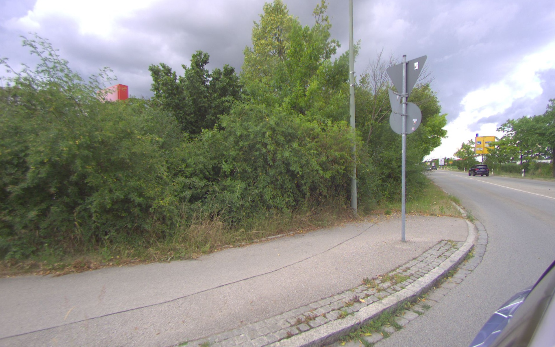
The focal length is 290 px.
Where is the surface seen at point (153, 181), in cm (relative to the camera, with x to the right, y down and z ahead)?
(-217, 19, 518)

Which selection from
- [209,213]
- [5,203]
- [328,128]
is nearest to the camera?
[5,203]

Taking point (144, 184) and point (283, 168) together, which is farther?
point (283, 168)

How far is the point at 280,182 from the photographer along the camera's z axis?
6.00 m

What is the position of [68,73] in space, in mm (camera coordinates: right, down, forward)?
(-2682, -1218, 3756)

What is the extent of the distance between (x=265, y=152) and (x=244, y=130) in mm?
744

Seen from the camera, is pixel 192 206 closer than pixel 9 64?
No

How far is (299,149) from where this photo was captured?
635 cm

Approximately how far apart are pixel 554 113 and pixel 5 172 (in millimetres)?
43436

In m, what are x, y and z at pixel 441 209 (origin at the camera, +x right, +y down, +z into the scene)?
(5.23, 1.18, 8.95)

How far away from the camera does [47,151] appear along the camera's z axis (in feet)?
12.4

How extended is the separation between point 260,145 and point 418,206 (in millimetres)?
6378

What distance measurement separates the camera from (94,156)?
13.7 feet

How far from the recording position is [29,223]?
4276 millimetres

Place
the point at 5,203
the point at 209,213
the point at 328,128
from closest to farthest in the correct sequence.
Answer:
1. the point at 5,203
2. the point at 209,213
3. the point at 328,128

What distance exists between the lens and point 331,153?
7007mm

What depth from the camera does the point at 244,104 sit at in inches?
261

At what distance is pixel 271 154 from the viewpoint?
20.0ft

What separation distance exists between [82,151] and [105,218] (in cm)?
123

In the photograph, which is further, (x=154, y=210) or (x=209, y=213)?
(x=209, y=213)

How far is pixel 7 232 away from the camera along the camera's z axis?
423cm

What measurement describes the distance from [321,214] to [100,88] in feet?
17.0

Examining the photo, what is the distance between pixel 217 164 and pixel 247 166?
27.0 inches
